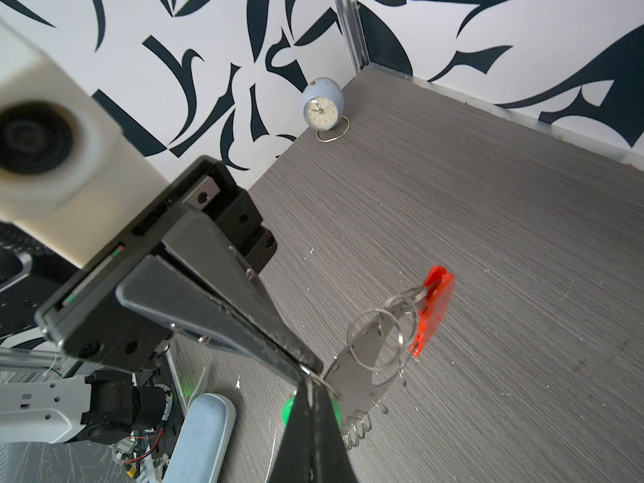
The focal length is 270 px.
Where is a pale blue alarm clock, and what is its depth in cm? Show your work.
Position in the image: (323, 96)
Edges: (303, 114), (343, 105)
Size in the image = √((343 − 303)² + (114 − 105)²) = 41 px
True size ≈ 8.3 cm
Depth = focal length × true size ÷ size in the image = 270 × 8.3 ÷ 41 = 54.7 cm
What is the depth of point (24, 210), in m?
0.073
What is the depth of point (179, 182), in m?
0.133
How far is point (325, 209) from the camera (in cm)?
52.2
